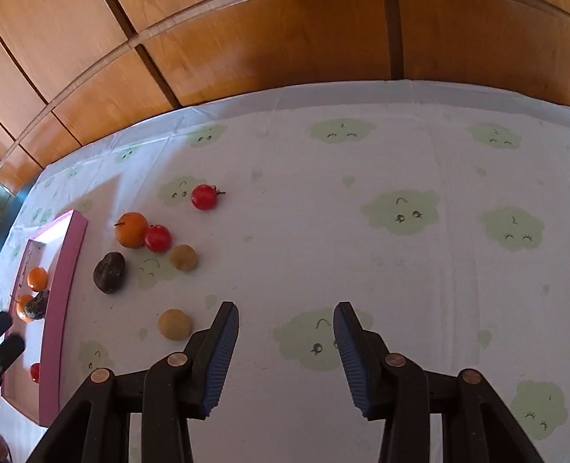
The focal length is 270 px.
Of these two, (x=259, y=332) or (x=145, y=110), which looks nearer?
(x=259, y=332)

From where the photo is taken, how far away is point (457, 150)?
0.218 metres

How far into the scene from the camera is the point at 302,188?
9.50 inches

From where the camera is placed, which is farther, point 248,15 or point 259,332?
point 248,15

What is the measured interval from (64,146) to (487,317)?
945mm

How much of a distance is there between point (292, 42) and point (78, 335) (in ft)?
1.504

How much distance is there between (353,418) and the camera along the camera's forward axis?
0.136 metres

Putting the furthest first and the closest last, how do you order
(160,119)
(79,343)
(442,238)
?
1. (160,119)
2. (79,343)
3. (442,238)

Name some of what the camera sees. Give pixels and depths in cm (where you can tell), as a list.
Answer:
- tan fruit (174,324): 18.3 cm
- white tablecloth (422,282): 17.1 cm
- box (57,303)

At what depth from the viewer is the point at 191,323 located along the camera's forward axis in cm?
20.1

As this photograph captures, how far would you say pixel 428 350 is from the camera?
14.6cm

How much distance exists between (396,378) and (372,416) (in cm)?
1.4

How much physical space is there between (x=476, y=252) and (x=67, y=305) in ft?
1.432

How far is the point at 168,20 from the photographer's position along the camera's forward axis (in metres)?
0.278

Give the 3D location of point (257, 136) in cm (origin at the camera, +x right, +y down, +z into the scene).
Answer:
(-3.2, -11.1, 29.8)

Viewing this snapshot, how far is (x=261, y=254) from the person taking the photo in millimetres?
218

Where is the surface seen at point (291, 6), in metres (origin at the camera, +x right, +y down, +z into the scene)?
(0.008, -0.290, 0.255)

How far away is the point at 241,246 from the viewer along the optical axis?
227 mm
